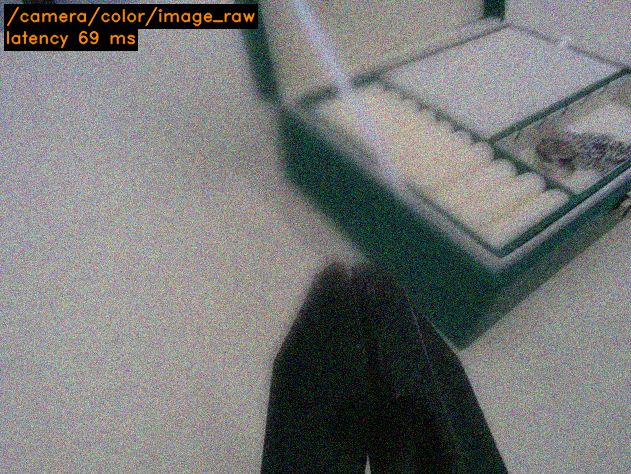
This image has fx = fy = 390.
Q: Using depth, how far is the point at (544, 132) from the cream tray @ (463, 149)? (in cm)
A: 6.4 cm
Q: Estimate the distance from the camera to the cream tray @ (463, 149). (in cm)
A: 20.6 cm
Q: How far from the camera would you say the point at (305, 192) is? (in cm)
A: 25.5 cm
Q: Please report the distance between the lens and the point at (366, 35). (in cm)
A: 26.5 cm
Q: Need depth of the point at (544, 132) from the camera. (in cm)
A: 22.9 cm
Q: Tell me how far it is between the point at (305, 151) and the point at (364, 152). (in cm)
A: 4.6 cm
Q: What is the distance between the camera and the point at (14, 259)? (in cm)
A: 23.5 cm
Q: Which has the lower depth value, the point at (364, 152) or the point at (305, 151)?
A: The point at (364, 152)
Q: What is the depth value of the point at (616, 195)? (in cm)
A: 18.1 cm
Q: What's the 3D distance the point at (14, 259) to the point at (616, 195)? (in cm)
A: 33.3 cm
